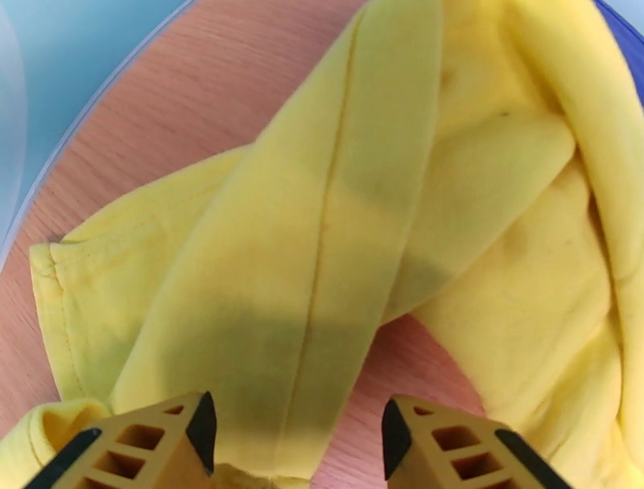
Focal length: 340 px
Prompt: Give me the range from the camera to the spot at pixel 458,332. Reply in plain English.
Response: The camera is separated from the spot at pixel 458,332 by 11.4 cm.

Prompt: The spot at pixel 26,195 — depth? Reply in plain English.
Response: Relative to the camera, the spot at pixel 26,195 sits at a depth of 19.6 cm.

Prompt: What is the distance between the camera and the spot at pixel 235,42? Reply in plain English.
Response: From the lens, the spot at pixel 235,42 is about 16.3 cm away.

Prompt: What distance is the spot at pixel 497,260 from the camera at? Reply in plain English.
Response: The distance from the camera to the spot at pixel 497,260 is 10.2 cm.

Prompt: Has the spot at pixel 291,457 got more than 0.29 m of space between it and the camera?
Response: No

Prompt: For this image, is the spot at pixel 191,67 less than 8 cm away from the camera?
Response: No

